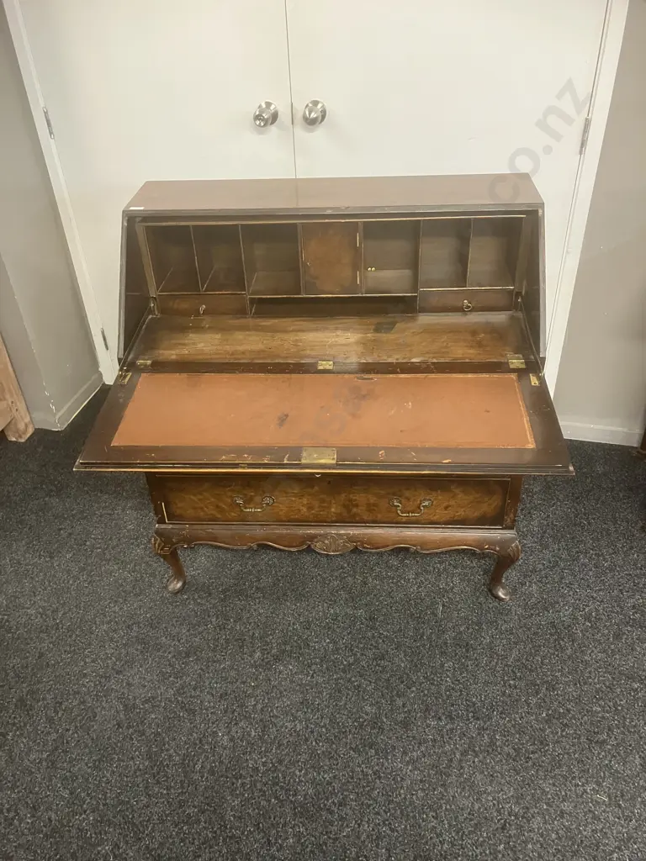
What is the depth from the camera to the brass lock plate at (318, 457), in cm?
124.8
